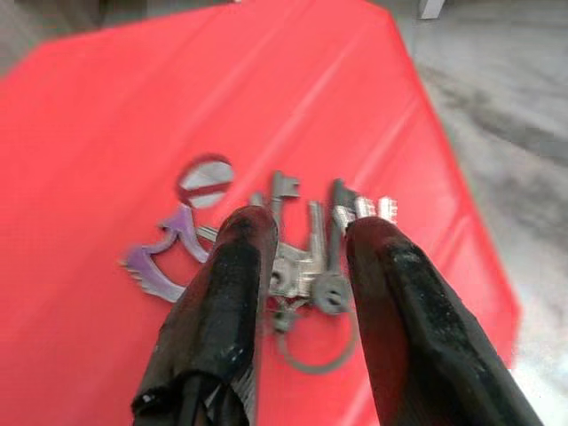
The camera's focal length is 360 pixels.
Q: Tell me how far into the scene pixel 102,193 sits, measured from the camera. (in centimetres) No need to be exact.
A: Approx. 18 centimetres
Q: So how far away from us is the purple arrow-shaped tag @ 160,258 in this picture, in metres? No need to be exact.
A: Approx. 0.17 metres
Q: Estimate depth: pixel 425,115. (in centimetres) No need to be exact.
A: Approx. 18 centimetres
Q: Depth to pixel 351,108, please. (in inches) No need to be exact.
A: Approx. 8 inches
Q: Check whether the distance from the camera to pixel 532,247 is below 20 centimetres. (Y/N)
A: N
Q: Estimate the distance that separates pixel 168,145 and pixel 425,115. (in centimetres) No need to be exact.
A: Approx. 14 centimetres
